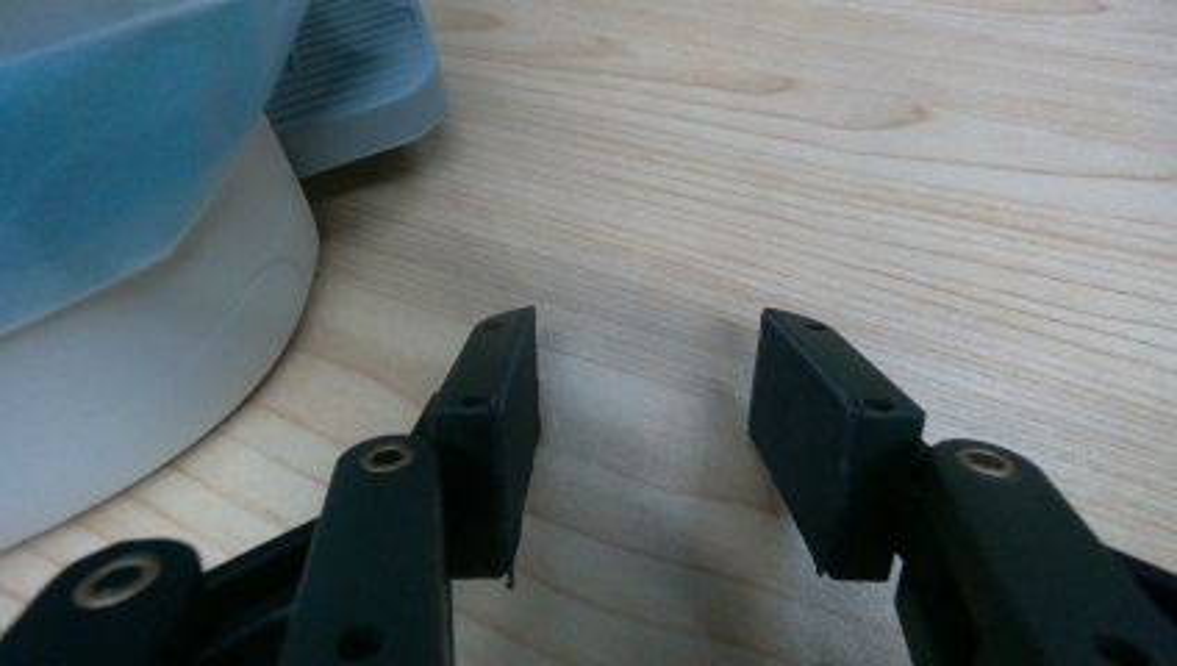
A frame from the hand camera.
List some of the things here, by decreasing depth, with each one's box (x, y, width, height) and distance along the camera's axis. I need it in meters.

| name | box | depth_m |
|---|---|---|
| blue plastic tray | [266, 0, 181, 178] | 0.117 |
| blue plastic bag | [0, 0, 308, 336] | 0.063 |

